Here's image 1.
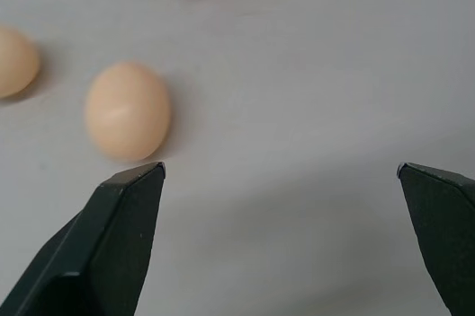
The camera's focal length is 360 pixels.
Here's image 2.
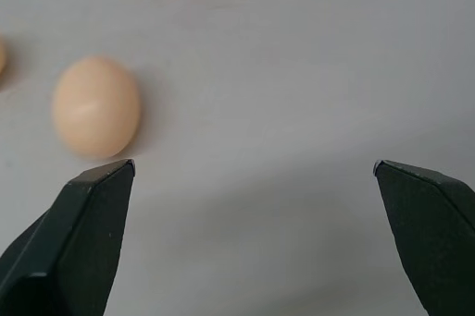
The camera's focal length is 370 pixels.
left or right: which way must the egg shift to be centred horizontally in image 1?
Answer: Right.
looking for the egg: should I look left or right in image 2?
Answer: Left.
